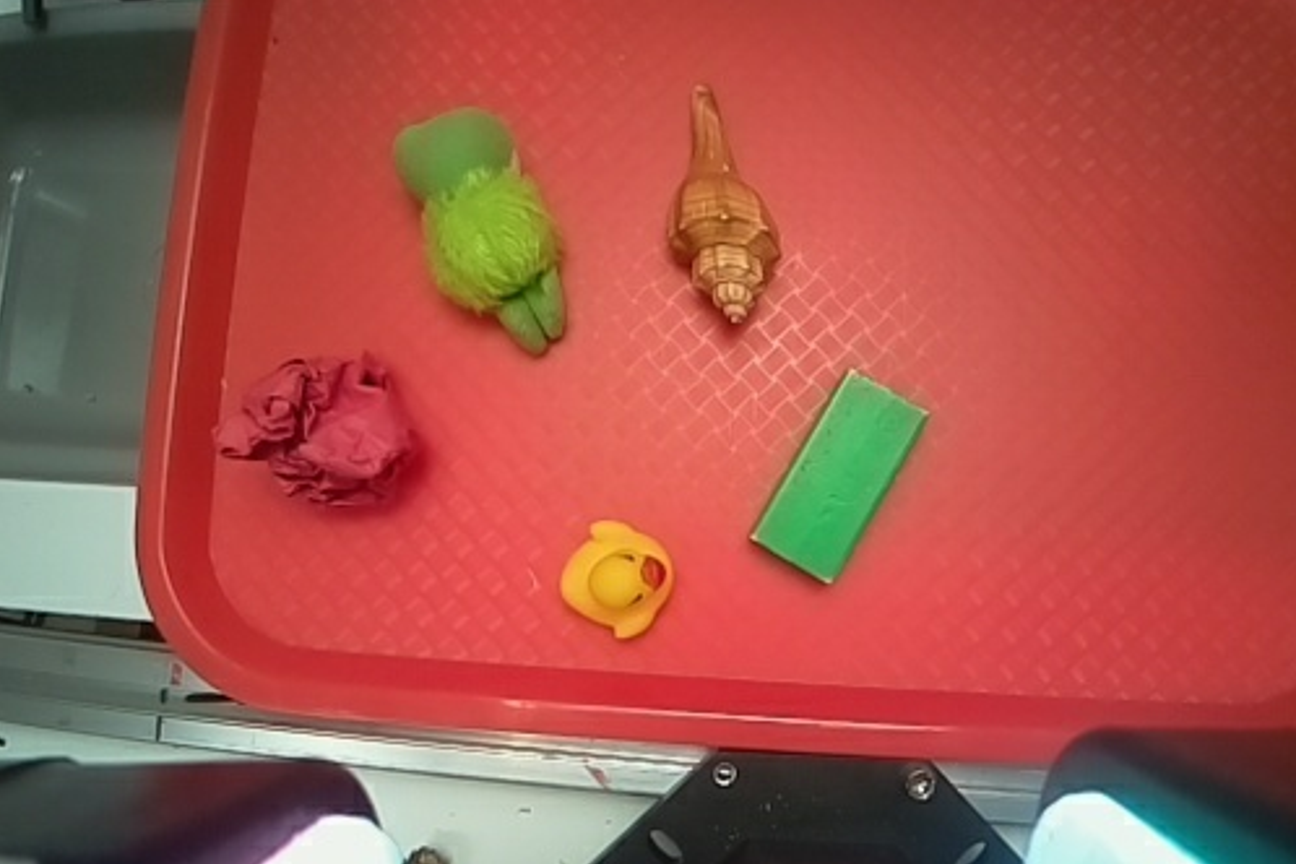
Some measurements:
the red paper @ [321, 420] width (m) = 0.047
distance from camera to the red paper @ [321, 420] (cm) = 25.1
